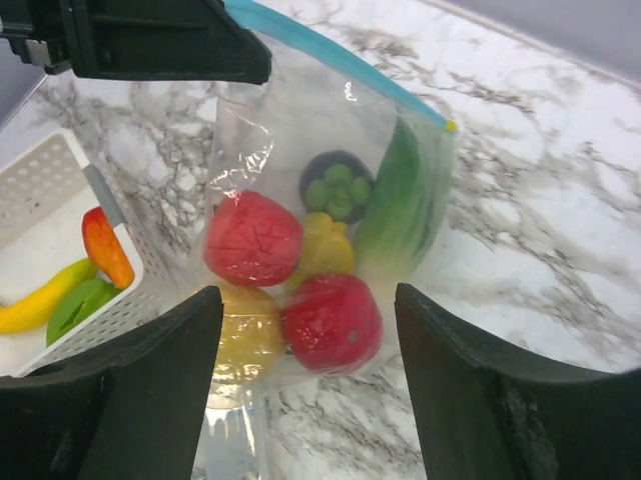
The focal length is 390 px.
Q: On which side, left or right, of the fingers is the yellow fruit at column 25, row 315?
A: Left, I think.
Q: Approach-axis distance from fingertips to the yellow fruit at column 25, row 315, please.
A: 129mm more.
